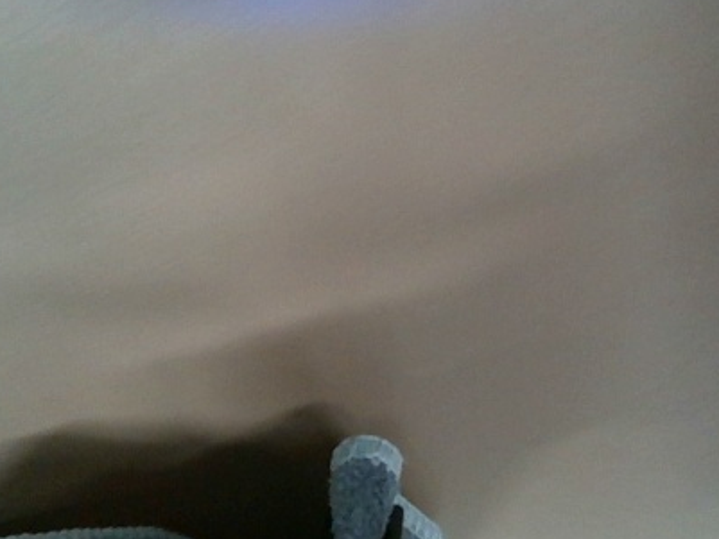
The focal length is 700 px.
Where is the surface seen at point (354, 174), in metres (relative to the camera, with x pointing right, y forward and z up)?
(-0.001, 0.134, 0.018)

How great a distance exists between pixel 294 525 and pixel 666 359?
0.105 m

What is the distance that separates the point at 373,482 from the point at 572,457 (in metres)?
0.072

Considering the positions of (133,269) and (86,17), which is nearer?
(86,17)

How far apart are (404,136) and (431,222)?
0.75 inches

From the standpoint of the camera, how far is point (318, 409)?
163mm

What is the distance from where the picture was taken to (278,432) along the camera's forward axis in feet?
0.546

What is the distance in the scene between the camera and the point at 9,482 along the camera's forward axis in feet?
0.552

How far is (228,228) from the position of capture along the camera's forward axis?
138 mm

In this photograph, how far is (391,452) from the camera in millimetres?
138

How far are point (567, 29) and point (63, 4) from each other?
3.31 inches

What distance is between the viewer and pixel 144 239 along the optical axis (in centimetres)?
13.8

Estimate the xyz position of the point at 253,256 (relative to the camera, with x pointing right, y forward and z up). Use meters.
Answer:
(-0.021, 0.141, 0.002)

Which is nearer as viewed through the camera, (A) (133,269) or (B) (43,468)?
(A) (133,269)

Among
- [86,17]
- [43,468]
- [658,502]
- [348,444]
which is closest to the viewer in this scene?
[86,17]

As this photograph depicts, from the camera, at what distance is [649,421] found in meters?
0.174

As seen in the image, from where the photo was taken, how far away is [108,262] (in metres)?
0.140

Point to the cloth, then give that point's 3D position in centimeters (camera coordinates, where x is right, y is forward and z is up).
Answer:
(359, 493), at (0.0, 13.1, -4.3)
